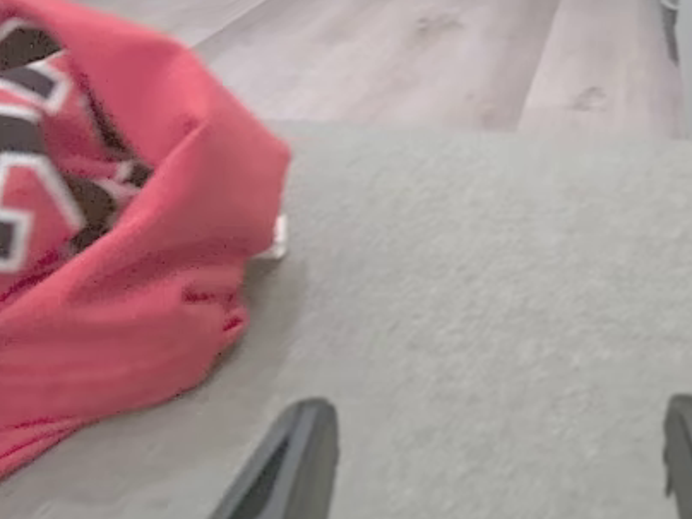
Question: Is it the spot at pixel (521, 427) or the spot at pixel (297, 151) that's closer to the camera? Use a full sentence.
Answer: The spot at pixel (521, 427) and the spot at pixel (297, 151) differ in depth, and the closer of them is the spot at pixel (521, 427).

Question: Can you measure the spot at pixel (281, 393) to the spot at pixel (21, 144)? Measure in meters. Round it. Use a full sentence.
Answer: As the crow flies, the spot at pixel (281, 393) to the spot at pixel (21, 144) is 0.09m.

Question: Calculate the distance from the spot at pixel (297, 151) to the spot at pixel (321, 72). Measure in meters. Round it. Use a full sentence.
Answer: Taking depth into account, the spot at pixel (297, 151) and the spot at pixel (321, 72) are 1.34m apart.

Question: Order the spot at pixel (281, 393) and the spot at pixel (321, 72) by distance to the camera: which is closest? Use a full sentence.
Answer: Looking at the spot at pixel (281, 393) and the spot at pixel (321, 72), the camera sits closer to the spot at pixel (281, 393).

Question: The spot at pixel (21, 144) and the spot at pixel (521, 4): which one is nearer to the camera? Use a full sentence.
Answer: For the spot at pixel (21, 144) versus the spot at pixel (521, 4), closer to the camera is the spot at pixel (21, 144).

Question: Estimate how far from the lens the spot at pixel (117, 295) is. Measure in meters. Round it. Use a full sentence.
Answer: The spot at pixel (117, 295) appears at a camera distance of 0.22m.

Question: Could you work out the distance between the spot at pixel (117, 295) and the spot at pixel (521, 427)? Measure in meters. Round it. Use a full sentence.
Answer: Measured in 3D, the distance from the spot at pixel (117, 295) to the spot at pixel (521, 427) is 0.11m.

